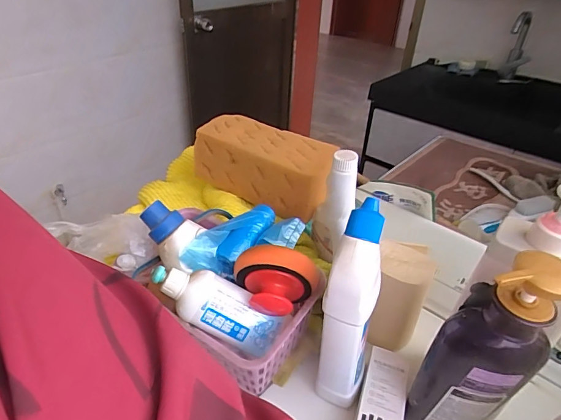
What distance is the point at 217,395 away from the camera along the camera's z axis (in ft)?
0.616

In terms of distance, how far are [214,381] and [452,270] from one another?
492 millimetres

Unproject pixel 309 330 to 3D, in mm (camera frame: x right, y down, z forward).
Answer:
(38, 162, 544)

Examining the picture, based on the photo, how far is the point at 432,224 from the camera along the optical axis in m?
0.642

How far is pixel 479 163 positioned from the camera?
1.088 meters

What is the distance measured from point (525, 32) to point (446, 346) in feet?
5.391

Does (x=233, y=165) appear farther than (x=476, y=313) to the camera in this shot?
Yes

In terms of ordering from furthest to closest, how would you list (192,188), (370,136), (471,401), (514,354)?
(370,136)
(192,188)
(471,401)
(514,354)

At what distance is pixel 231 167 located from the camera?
0.626 metres

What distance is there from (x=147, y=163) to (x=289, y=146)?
1496mm

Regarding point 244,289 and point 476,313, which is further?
point 244,289

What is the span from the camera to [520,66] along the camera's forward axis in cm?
166.1

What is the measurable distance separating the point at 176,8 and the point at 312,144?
153.6 cm

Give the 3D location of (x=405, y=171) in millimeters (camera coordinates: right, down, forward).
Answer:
(319, -100, 1064)

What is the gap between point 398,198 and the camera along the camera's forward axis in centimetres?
66.9

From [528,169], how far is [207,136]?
0.843 m

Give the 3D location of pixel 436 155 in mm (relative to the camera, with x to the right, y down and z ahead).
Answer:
(421, -150, 1134)

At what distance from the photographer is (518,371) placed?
34.0 cm

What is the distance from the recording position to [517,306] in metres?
0.318

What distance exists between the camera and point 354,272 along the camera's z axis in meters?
0.350

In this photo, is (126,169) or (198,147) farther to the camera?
(126,169)

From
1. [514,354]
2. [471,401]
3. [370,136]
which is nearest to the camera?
[514,354]

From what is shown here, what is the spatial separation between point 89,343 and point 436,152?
3.721 feet
